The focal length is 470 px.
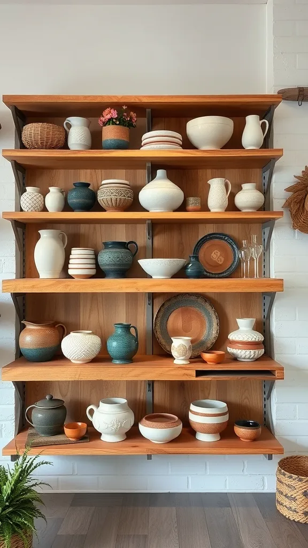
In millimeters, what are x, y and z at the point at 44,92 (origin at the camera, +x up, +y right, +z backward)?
(936, -568, -2455)

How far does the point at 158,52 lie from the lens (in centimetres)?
246

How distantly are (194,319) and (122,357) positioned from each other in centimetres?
45

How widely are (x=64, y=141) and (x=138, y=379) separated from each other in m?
1.21

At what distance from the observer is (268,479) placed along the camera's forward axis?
2.44m

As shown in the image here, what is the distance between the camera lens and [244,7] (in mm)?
2449

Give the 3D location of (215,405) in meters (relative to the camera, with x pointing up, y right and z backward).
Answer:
(-0.66, 0.31, -2.38)

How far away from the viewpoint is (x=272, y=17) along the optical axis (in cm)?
236

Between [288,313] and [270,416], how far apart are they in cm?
53

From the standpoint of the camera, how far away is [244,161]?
235 cm

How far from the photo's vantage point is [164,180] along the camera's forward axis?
2268mm

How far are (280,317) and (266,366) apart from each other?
1.01ft

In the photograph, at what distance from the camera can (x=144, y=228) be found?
8.12 feet

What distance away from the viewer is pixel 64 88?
2.46m

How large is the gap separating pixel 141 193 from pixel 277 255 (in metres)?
0.74

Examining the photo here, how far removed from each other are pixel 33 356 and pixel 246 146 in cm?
143

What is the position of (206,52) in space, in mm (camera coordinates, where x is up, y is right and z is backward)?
(1144, 270, -2457)

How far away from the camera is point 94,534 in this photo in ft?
6.78
